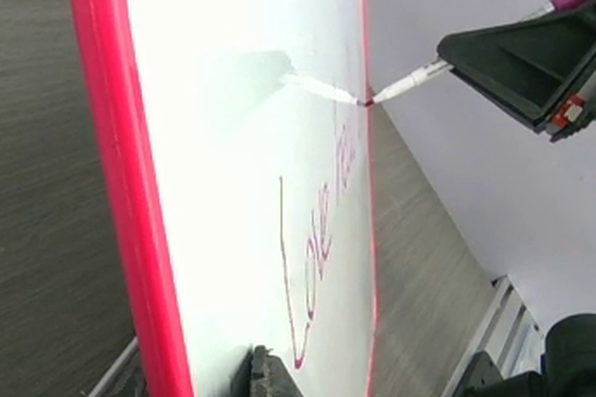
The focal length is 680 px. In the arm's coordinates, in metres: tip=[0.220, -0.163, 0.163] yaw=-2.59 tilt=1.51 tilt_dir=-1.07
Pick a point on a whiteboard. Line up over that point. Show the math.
Whiteboard: at (239, 186)
Going straight down, the gripper lands at: (204, 368)
Offset right in the image ≈ -0.016 m, ignoring height (the point only appears right of the landing spot because of the viewpoint)
Offset up in the image ≈ 0.023 m
Image right, in the arm's axes = (cos(yaw), sin(yaw)) = (cos(-2.59), sin(-2.59)) = (-0.852, -0.524)
Image up, in the arm's axes = (-sin(yaw), cos(yaw)) = (0.524, -0.852)
Move = offset right × image right + offset up × image up = -0.016 × (-0.852, -0.524) + 0.023 × (0.524, -0.852) = (0.026, -0.011) m
Goal = tip + move = (0.220, -0.163) + (0.026, -0.011) = (0.246, -0.174) m
Distance to move = √(0.026² + (-0.011)²) = 0.028 m
Lined up before the move (within 0.02 m)? 0.028 ≥ 0.02, so no
